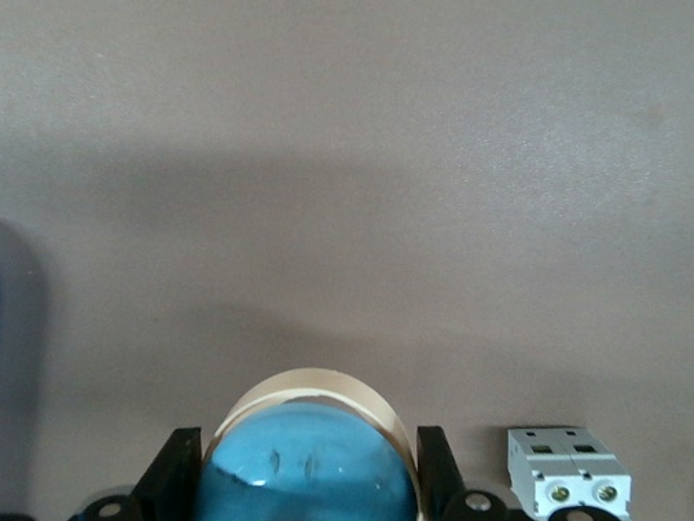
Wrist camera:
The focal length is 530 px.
Input: Hey, which is nearer the camera, point (279, 50) or point (249, 395)?
A) point (249, 395)
B) point (279, 50)
Output: A
Input: Hey, which is nearer the camera, point (112, 502) or point (36, 297)?
A) point (36, 297)
B) point (112, 502)
Output: B
Input: Need depth of point (363, 69) from the camera.
A) 0.371 m
B) 0.132 m
C) 0.221 m
D) 0.079 m
Output: C
Input: How much distance separates the camera from point (161, 147)?
A) 0.231 m
B) 0.145 m
Output: A
Input: Distance of point (35, 333) from the lens?
A) 0.127 m
B) 0.249 m
C) 0.487 m
Output: B
Input: Please give distance of point (112, 502) from point (279, 50).
A) 0.258 m
B) 0.124 m
C) 0.179 m
Output: C
